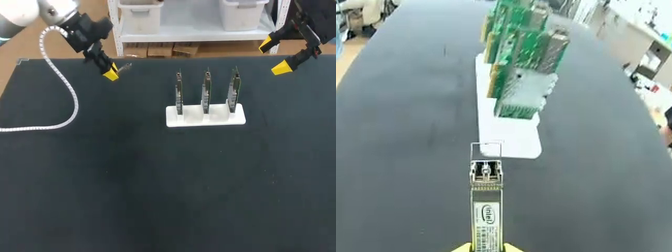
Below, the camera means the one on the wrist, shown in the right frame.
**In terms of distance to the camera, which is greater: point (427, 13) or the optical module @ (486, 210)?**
Point (427, 13)

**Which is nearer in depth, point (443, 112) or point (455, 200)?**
Point (455, 200)

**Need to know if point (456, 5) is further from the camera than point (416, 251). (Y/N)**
Y

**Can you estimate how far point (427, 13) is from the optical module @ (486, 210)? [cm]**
62.4 cm

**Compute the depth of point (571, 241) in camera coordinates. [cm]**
22.0 cm

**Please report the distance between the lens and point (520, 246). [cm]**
20.5 cm

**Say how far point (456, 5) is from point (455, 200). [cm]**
63.6 cm

